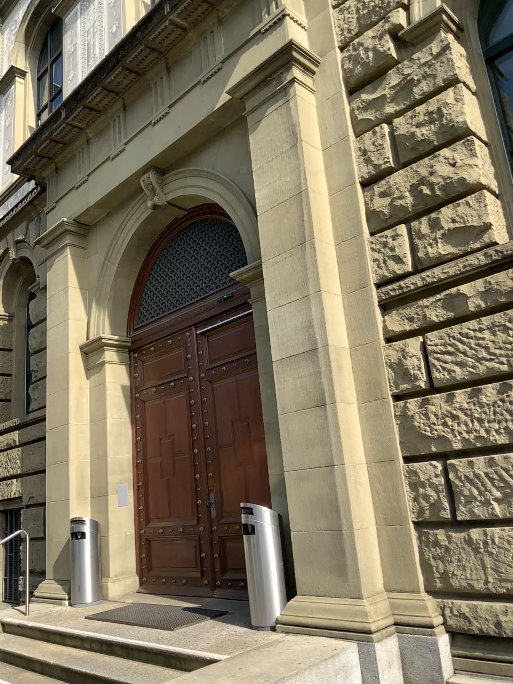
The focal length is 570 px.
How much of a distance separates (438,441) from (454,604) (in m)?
1.17

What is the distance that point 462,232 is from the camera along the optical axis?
182 inches

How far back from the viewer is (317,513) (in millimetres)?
4824

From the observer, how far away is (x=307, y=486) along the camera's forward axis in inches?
195

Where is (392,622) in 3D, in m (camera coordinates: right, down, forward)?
(1.05, 2.19, 4.34)

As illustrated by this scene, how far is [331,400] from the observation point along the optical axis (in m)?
4.89

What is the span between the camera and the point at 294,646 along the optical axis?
4.09m

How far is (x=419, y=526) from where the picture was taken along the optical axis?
4492mm

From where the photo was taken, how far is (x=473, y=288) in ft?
14.6

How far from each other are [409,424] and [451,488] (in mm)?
587

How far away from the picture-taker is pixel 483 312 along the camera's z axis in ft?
14.3

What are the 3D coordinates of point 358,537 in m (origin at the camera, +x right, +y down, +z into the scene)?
(0.81, 1.59, 4.47)

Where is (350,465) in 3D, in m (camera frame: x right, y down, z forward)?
(0.77, 1.06, 4.66)

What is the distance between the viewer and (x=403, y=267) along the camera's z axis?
4.97m
